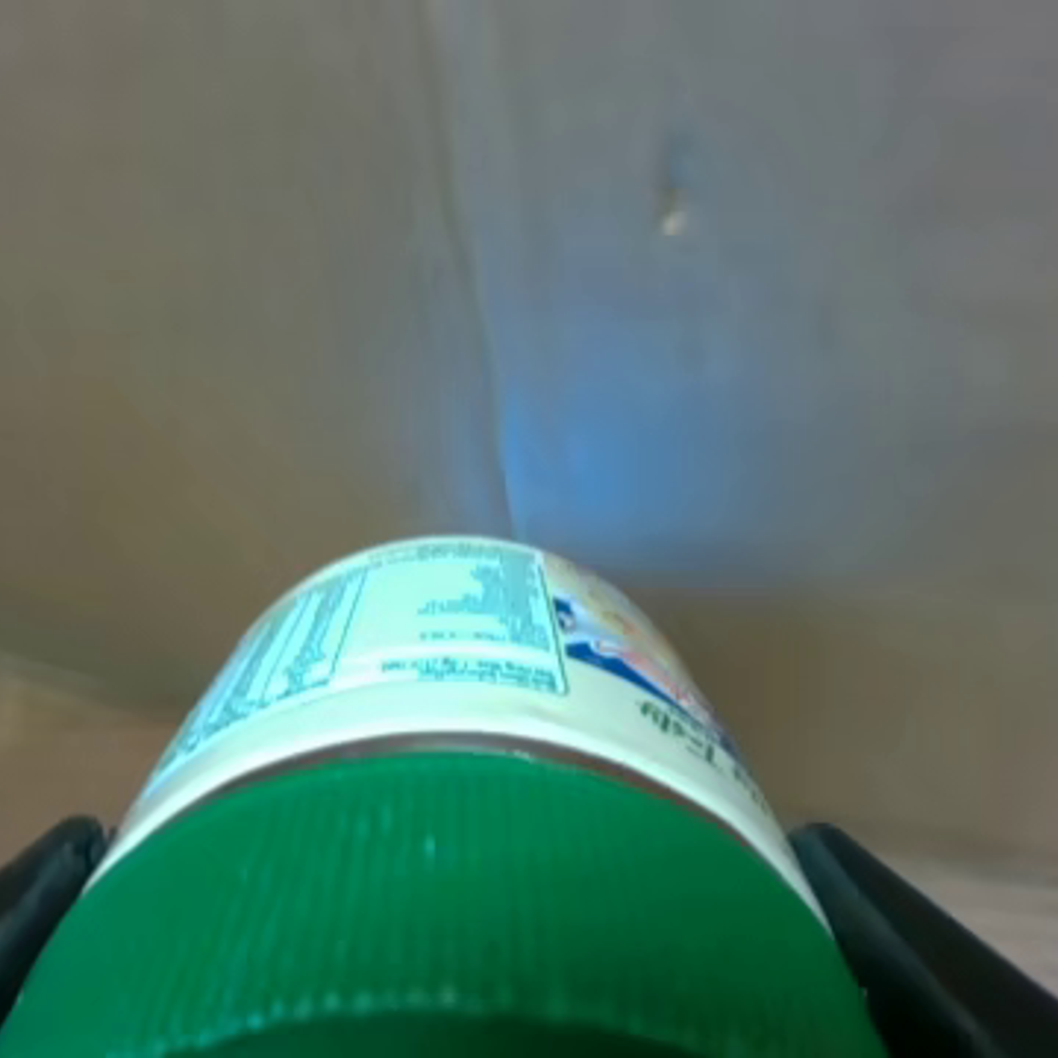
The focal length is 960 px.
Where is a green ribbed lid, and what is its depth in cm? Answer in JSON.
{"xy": [407, 900], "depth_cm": 5.9}
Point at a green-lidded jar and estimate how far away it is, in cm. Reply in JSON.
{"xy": [454, 862], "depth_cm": 6.2}
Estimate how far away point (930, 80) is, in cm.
15.2
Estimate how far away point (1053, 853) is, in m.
0.285
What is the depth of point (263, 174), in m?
0.205
